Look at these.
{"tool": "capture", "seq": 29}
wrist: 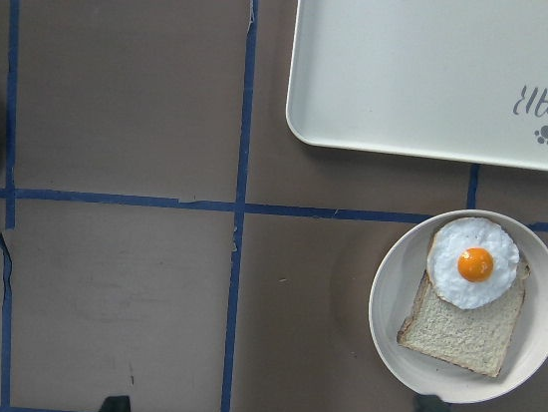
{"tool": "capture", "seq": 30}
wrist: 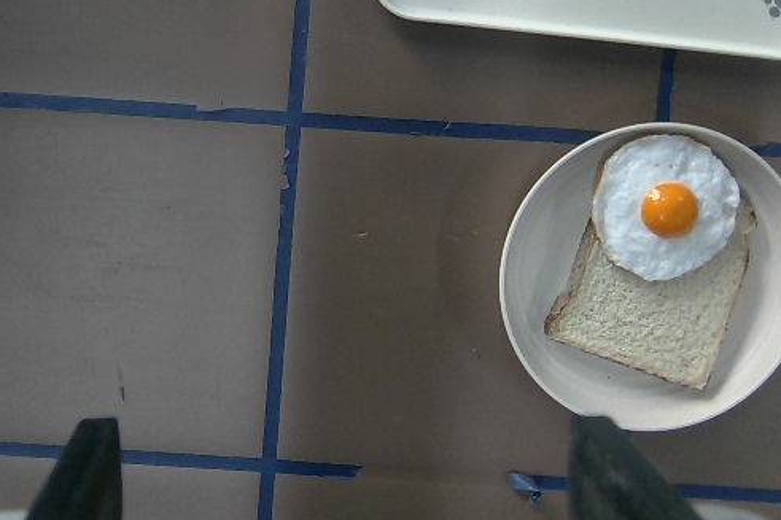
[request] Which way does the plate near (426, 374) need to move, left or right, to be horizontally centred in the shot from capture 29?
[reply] left
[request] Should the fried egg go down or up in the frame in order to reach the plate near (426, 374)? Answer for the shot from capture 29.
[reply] down
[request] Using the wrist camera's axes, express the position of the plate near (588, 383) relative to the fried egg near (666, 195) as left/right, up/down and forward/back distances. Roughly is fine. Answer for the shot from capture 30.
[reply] left 1 inch; down 5 inches; forward 1 inch
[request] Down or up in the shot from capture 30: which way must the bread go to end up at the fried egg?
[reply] up
